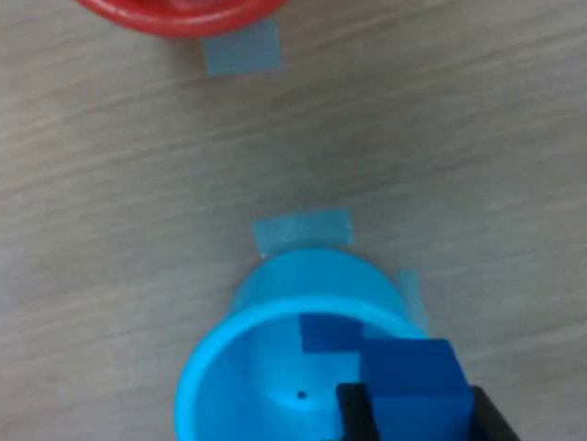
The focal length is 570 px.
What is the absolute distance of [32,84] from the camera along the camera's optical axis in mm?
244

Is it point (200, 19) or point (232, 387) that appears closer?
point (200, 19)

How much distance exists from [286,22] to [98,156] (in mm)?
99

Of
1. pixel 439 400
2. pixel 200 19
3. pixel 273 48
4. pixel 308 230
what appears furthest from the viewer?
pixel 308 230

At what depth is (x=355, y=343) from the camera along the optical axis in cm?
23.4

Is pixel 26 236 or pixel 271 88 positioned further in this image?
pixel 26 236

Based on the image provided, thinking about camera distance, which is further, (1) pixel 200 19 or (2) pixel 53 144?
(2) pixel 53 144

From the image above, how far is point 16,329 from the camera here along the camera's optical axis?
0.280 metres

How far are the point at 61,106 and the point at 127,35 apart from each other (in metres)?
0.043

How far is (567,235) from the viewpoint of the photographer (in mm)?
253

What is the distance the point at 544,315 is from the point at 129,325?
19.4 cm

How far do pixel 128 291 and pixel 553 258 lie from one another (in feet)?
0.637

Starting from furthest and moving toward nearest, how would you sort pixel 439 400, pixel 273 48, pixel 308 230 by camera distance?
pixel 308 230 → pixel 273 48 → pixel 439 400

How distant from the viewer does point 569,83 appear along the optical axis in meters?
0.234

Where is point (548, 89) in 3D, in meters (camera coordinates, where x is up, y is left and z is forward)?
(0.053, -0.103, 0.235)

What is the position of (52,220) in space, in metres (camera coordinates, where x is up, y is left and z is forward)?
(0.000, 0.109, 0.262)

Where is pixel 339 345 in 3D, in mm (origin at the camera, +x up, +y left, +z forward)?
(-52, -19, 236)

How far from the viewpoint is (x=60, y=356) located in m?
0.283

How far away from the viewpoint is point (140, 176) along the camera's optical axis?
254 millimetres

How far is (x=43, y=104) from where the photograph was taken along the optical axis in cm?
24.7

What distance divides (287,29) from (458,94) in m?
0.075

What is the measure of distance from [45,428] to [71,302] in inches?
2.93

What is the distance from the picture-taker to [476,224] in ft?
0.832
